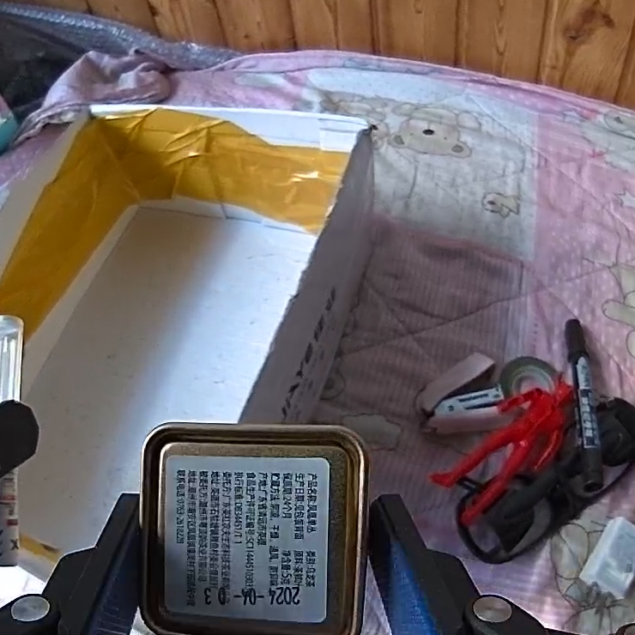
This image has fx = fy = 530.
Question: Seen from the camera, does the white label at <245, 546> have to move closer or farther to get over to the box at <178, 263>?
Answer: farther

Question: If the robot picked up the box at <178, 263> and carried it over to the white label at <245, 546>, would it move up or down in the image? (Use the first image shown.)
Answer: down

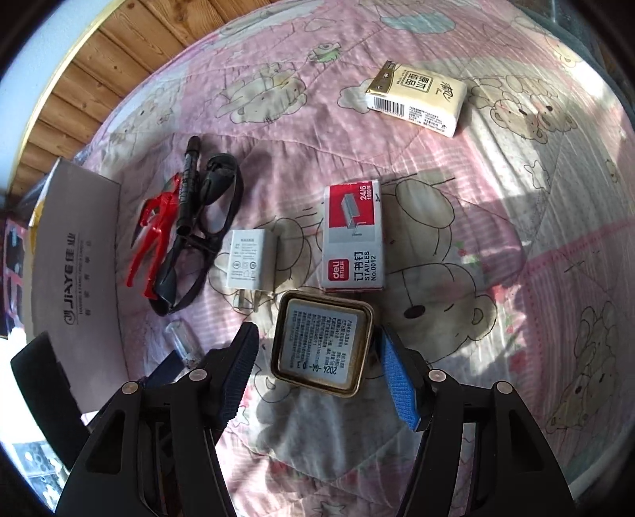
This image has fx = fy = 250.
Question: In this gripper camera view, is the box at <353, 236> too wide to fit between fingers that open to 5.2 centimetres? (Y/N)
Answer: N

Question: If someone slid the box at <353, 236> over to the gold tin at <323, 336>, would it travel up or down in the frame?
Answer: down

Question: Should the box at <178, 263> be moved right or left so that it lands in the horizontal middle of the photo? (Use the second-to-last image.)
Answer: right

